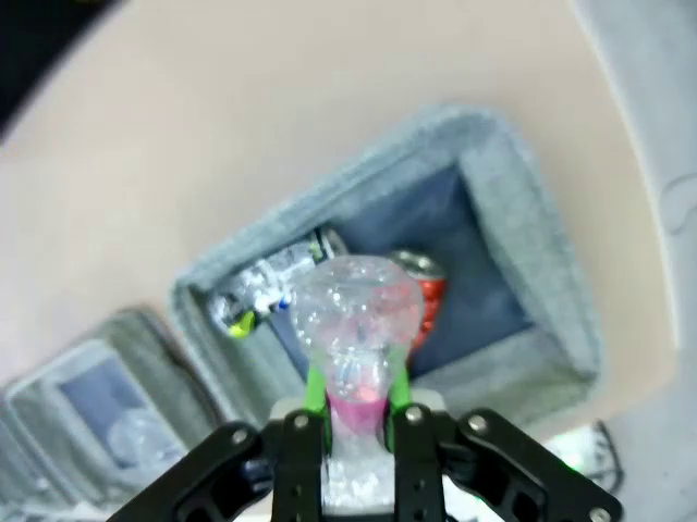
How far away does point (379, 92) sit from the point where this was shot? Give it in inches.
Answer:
~11.5 in
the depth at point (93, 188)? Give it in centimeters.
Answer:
~35.6 cm
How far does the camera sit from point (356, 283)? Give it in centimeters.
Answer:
~13.8 cm
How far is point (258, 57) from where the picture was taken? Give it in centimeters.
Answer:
~29.8 cm
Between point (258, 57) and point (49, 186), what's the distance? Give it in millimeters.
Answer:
~292 mm
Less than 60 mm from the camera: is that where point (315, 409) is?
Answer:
no
